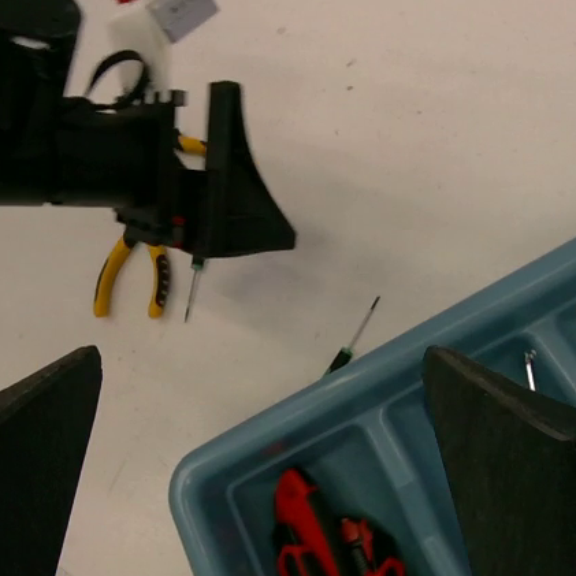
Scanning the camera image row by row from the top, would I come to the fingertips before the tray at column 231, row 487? Yes.
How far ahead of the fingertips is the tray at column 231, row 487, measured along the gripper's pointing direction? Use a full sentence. The remaining forward travel before the fingers are even with the tray at column 231, row 487 is 0.053 metres.
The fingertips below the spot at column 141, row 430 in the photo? No.
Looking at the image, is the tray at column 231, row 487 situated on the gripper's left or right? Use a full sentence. Aligning the TCP with the tray at column 231, row 487 requires a shift to the left.
